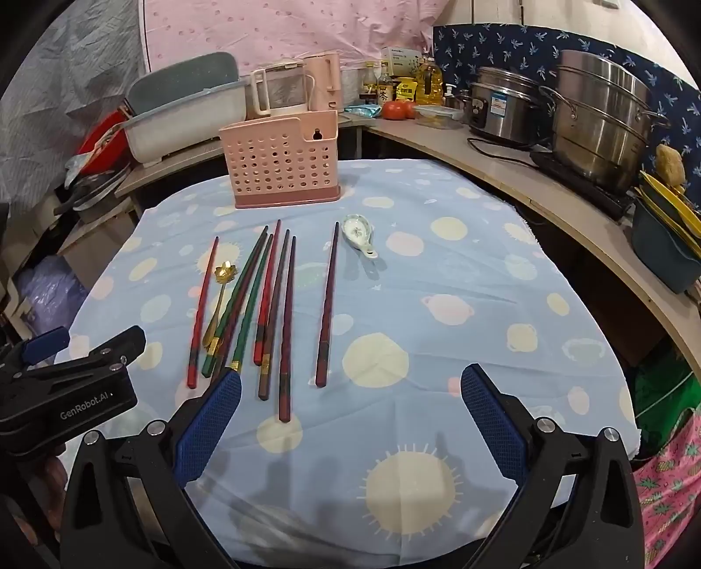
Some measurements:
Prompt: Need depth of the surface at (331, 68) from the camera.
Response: 680 millimeters

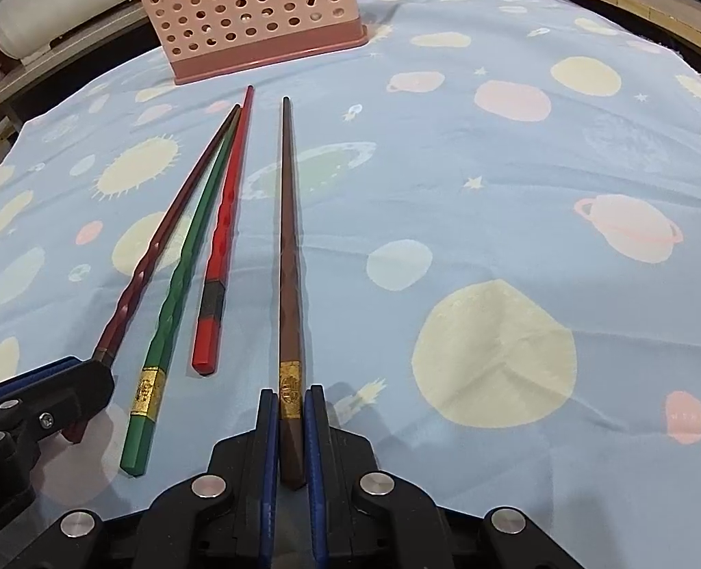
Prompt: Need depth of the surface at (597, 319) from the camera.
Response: 127 millimeters

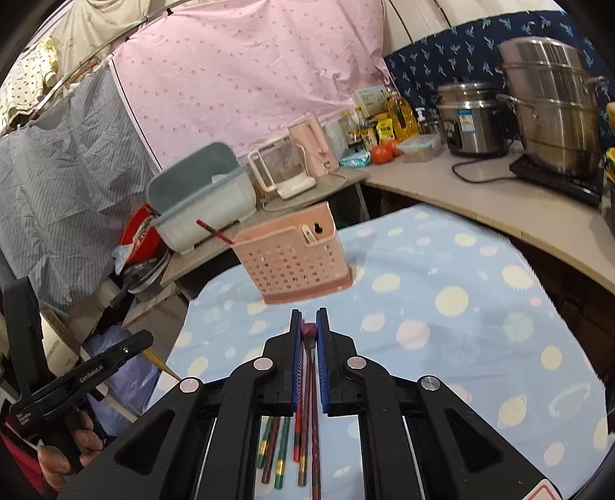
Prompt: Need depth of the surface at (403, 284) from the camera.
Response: 373 millimeters

